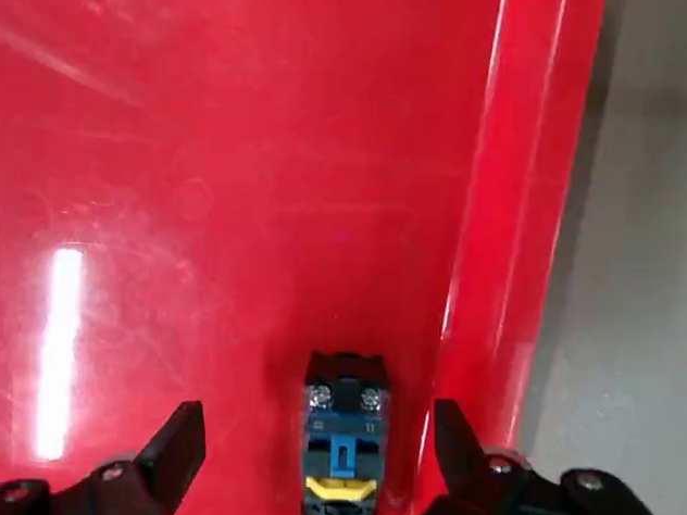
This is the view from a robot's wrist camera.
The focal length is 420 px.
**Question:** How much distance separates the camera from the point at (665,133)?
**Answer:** 16.8 cm

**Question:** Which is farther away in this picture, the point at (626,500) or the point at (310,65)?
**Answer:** The point at (310,65)

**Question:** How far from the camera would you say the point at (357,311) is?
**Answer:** 17.2 cm

